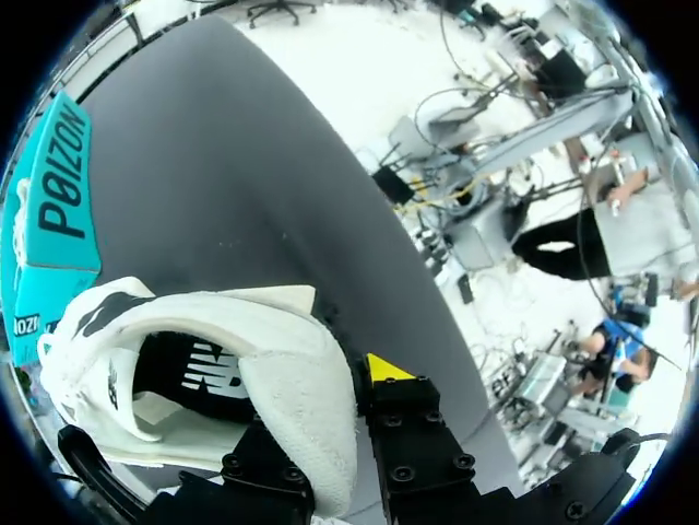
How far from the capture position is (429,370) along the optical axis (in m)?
0.284

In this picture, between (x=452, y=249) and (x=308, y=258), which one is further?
(x=452, y=249)

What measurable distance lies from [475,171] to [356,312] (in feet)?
2.901

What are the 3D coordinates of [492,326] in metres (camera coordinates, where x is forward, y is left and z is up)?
(1.237, -0.890, -0.364)

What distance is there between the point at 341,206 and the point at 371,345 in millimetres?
170

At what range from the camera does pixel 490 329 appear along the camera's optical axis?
4.051 feet

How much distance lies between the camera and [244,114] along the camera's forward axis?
243 mm

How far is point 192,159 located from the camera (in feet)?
0.740

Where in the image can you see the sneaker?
[218, 361]

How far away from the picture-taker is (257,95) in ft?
0.815

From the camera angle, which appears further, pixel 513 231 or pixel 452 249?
pixel 452 249

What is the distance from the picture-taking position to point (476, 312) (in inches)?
47.64

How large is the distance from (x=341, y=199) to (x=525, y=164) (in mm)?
2080

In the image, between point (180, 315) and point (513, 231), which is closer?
point (180, 315)

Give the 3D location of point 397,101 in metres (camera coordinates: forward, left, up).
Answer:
(1.179, -0.292, 1.080)

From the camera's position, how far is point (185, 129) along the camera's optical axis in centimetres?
22.2

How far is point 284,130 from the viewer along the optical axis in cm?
25.6

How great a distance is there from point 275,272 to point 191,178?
170 mm
